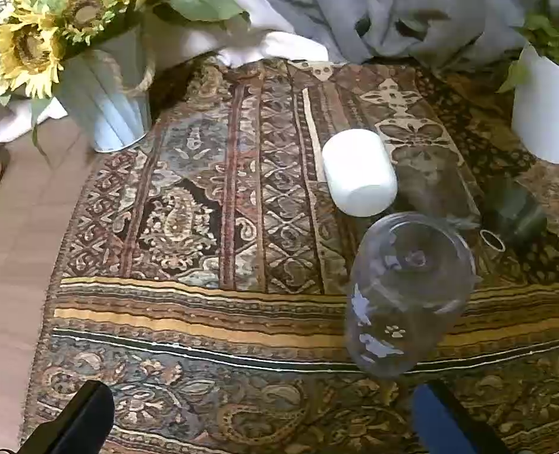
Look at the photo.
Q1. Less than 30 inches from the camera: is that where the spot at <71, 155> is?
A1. yep

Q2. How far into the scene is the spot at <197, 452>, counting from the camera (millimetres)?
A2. 223

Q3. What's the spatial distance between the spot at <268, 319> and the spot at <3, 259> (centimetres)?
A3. 34.5

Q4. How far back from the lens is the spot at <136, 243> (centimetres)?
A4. 35.4

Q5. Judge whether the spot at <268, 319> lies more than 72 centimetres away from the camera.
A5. nope

